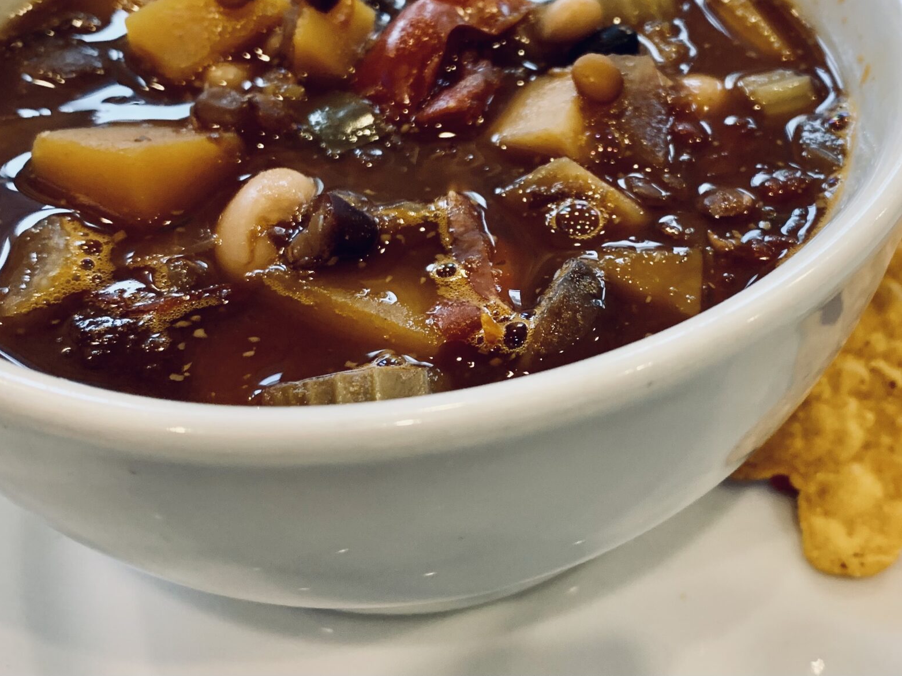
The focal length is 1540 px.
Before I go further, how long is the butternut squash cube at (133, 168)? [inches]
About 0.9 inches.

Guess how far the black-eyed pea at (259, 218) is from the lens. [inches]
Roughly 6.6 inches from the viewpoint.

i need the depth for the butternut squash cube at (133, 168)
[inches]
Roughly 6.9 inches from the viewpoint.

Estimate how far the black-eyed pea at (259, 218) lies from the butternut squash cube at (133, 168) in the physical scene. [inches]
Close to 0.7 inches.

